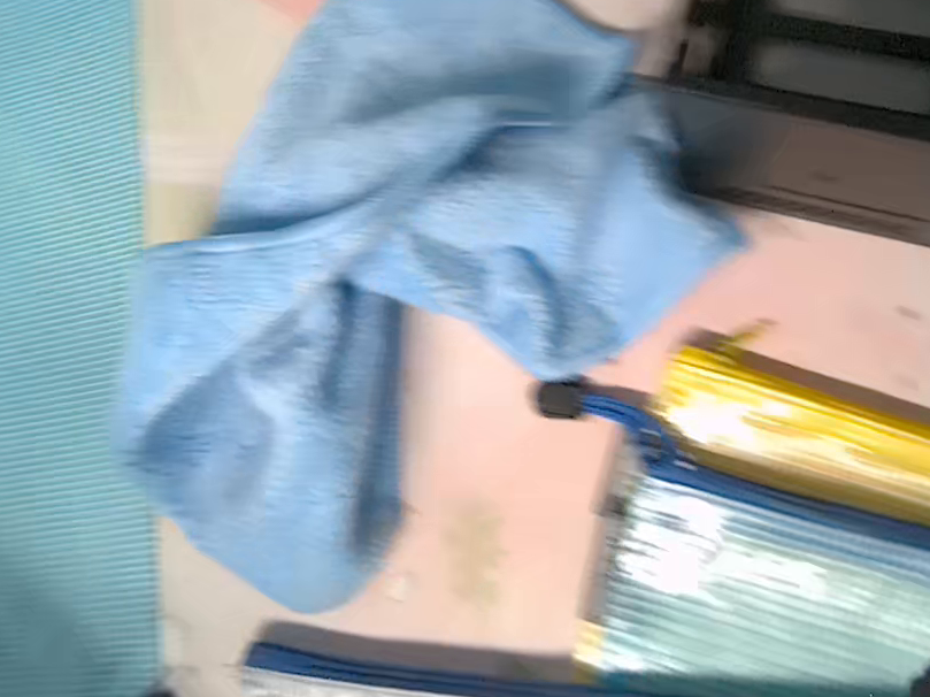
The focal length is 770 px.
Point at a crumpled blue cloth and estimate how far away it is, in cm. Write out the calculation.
Pixel: (424, 229)
Edge pixels: (137, 477), (627, 38)
Size in pixels = sqrt((627 - 137)**2 + (477 - 38)**2) = 658 px
Actual size ~ 22.9 cm
Depth = focal length * actual size / size in pixels = 770 * 22.9 / 658 = 26.8 cm
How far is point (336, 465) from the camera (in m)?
0.264
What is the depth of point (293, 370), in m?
0.271
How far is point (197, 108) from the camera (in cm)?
33.0
